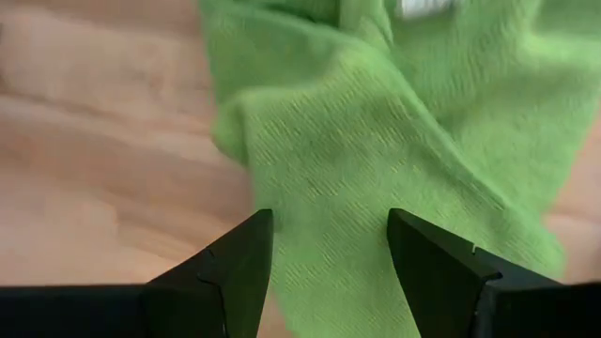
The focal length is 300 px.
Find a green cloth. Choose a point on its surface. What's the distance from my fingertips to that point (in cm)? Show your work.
Where the fingertips would meet: pixel (335, 220), depth ~ 10.9 cm
Green cloth: pixel (376, 141), depth ~ 11.9 cm
Forward = object depth - fingertip depth = 11.9 - 10.9 = 1.0 cm
Right of the fingertips ~ 1.7 cm
Down from the fingertips ~ -2.9 cm
Straight-line distance = sqrt(forward**2 + right**2 + down**2) = sqrt(1.0**2 + 1.7**2 + (-2.9)**2) = 3.5 cm
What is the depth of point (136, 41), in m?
0.158
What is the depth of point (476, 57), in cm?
12.1
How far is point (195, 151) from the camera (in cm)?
16.3
